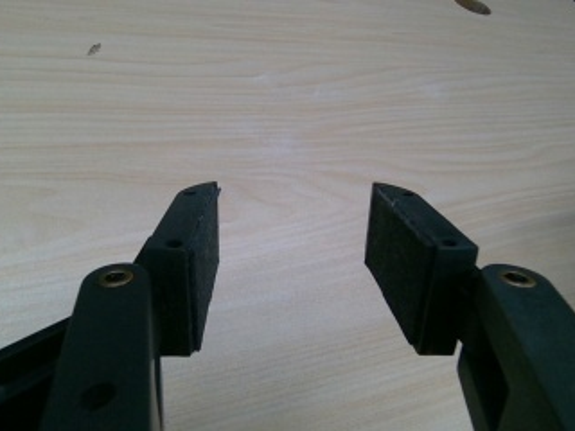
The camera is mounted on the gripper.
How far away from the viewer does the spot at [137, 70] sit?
25.3 centimeters

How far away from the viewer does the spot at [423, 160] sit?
27.2 centimeters

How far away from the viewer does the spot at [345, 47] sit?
34.3 centimeters

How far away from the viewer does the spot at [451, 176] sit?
26.9 centimeters

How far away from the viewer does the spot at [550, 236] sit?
25.8 centimeters

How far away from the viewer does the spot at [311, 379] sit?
16.1 centimeters

